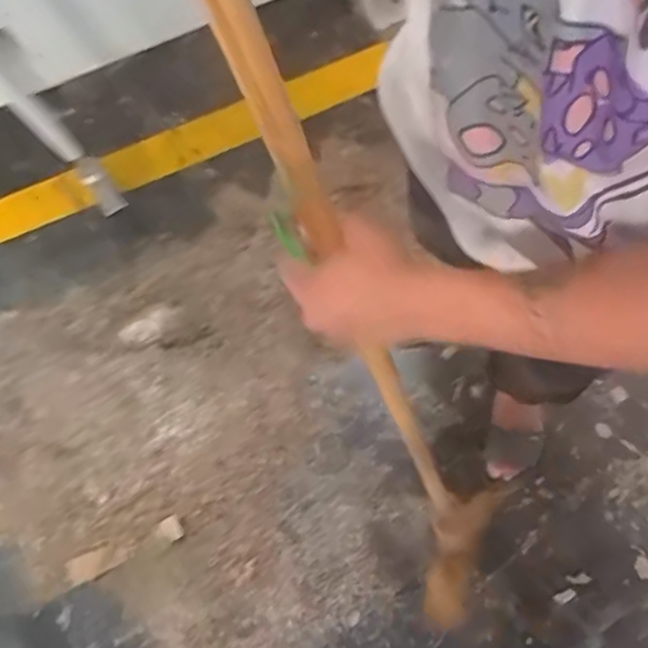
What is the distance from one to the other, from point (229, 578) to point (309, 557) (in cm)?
16.3

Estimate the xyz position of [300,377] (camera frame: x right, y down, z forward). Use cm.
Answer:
(-4.5, 11.6, 139.5)

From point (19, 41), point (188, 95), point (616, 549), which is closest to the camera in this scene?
point (616, 549)

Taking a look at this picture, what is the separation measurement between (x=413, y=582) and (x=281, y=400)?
0.466m

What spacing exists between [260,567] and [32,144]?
1176mm

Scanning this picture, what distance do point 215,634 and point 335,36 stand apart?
1421mm

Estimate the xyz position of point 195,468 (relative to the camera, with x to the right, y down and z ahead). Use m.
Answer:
(-0.260, 0.302, 1.365)

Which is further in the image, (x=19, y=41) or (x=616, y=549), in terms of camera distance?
(x=19, y=41)

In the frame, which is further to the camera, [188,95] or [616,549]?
[188,95]

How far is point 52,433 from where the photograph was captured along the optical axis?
137.6 centimetres

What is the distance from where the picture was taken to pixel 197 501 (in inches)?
53.40

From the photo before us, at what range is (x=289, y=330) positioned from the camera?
4.707 ft

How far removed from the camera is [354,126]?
153.6cm

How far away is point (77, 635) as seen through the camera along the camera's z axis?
135.1cm

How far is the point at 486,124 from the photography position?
0.398 meters

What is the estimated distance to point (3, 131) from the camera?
1.645m

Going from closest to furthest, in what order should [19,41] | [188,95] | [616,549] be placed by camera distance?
[616,549] < [19,41] < [188,95]

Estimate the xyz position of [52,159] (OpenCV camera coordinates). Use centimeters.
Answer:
(-68.6, -42.2, 174.1)

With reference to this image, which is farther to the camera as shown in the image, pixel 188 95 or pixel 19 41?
pixel 188 95

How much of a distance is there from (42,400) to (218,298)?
1.368 ft

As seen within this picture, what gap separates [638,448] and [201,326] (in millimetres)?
997

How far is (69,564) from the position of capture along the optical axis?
135.7 cm

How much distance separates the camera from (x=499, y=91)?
0.363m
